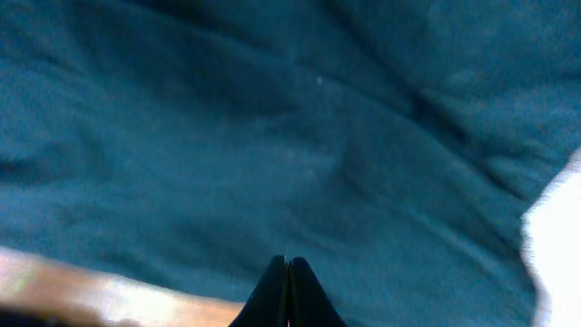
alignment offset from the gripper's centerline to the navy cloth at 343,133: 0.028 m right; 0.022 m up.
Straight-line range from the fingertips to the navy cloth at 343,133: 0.082 m.
